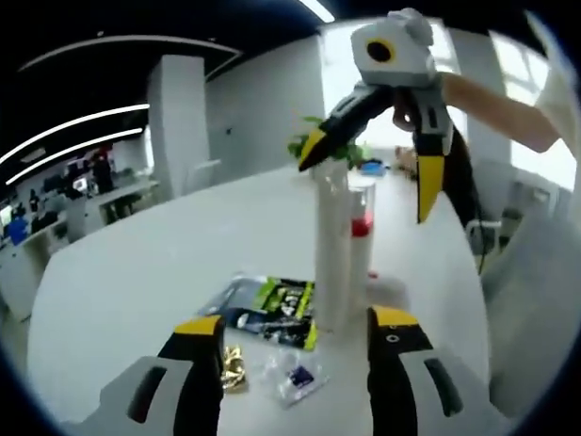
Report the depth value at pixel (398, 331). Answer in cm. About 6.9 cm
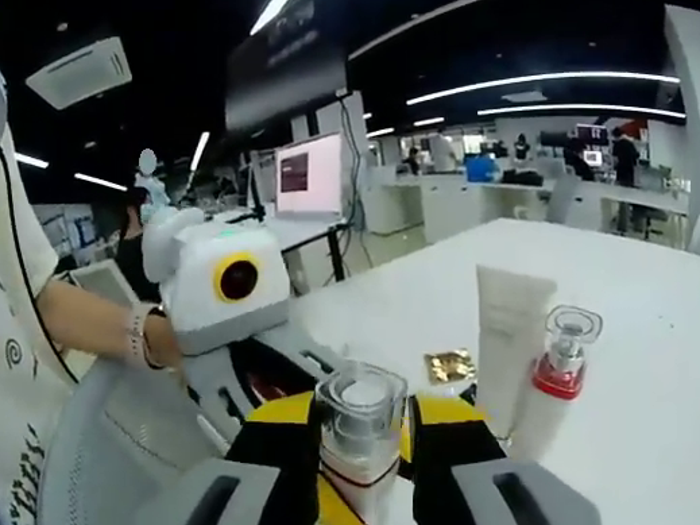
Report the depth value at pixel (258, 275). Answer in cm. About 14.9 cm
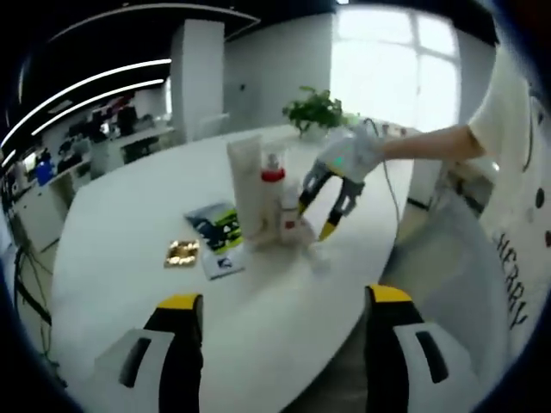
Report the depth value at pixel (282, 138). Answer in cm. About 109.5 cm
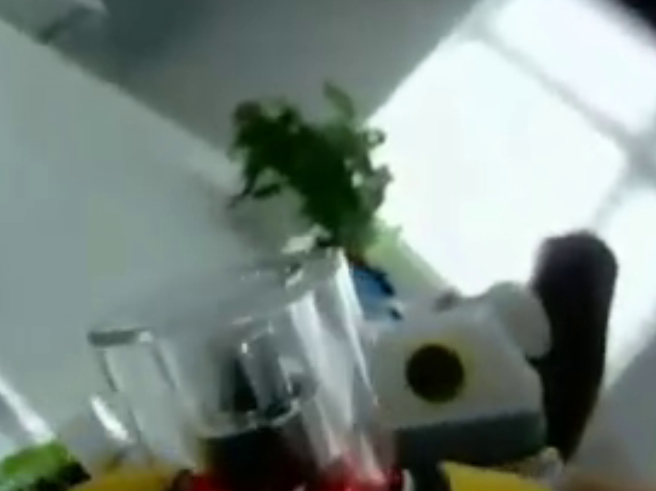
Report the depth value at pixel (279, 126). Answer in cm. About 99.7 cm
